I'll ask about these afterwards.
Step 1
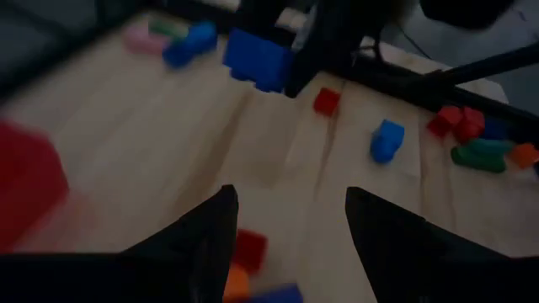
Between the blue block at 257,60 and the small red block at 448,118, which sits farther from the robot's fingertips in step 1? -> small red block
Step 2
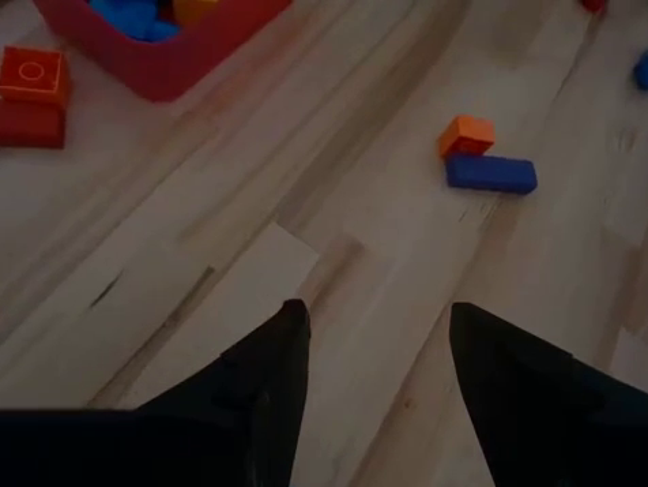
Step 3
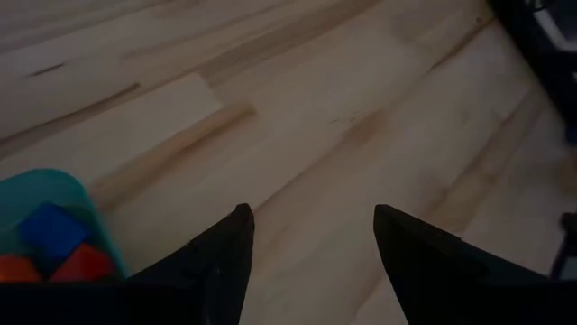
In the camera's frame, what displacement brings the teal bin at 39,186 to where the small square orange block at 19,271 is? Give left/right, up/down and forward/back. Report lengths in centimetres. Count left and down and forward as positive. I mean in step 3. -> +0.5, +4.5, -0.6
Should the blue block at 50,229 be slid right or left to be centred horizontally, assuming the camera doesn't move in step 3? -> right
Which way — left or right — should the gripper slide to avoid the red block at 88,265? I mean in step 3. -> right
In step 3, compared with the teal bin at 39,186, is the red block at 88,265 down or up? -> down
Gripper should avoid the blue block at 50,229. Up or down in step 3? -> up
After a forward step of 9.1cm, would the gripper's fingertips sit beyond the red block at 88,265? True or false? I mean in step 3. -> True
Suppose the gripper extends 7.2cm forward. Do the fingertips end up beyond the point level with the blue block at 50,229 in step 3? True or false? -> True
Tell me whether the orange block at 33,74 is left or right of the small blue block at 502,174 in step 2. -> left
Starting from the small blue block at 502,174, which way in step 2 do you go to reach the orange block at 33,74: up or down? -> up
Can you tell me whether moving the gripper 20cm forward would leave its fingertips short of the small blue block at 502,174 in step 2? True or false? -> True
